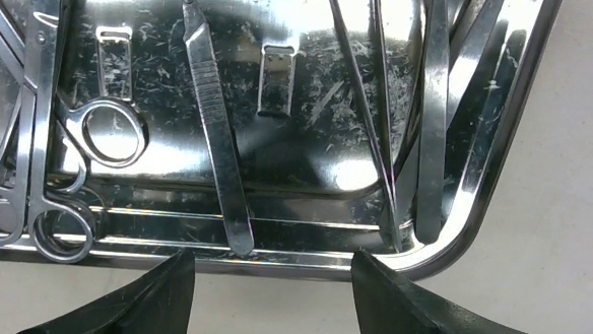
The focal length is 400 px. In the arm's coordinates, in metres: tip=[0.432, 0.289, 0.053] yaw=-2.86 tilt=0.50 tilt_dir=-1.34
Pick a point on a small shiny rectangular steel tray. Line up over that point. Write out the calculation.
Small shiny rectangular steel tray: at (312, 183)
Spot straight below the gripper: (271, 227)
Error right in the picture ~ 0.018 m
Error up in the picture ~ 0.021 m
Picture right, in the arm's axes = (cos(yaw), sin(yaw)) = (cos(-2.86), sin(-2.86)) = (-0.961, -0.278)
Picture up, in the arm's axes = (-sin(yaw), cos(yaw)) = (0.278, -0.961)
Move = error right * picture right + error up * picture up = 0.018 * (-0.961, -0.278) + 0.021 * (0.278, -0.961) = (-0.011, -0.025) m
New position = tip + move = (0.432, 0.289) + (-0.011, -0.025) = (0.421, 0.264) m
Length of the move = sqrt((-0.011)**2 + (-0.025)**2) = 0.027 m
Lined up already (within 0.02 m)? 0.027 >= 0.02, so no
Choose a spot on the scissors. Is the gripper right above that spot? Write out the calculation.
Scissors: at (39, 208)
Spot straight below the gripper: (271, 227)
Error right in the picture ~ -0.095 m
Error up in the picture ~ 0.013 m
Picture right, in the arm's axes = (cos(yaw), sin(yaw)) = (cos(-2.86), sin(-2.86)) = (-0.961, -0.278)
Picture up, in the arm's axes = (-sin(yaw), cos(yaw)) = (0.278, -0.961)
Move = error right * picture right + error up * picture up = -0.095 * (-0.961, -0.278) + 0.013 * (0.278, -0.961) = (0.095, 0.014) m
New position = tip + move = (0.432, 0.289) + (0.095, 0.014) = (0.527, 0.303) m
Length of the move = sqrt(0.095**2 + 0.014**2) = 0.096 m
Lined up (within 0.02 m)? 0.096 >= 0.02, so no
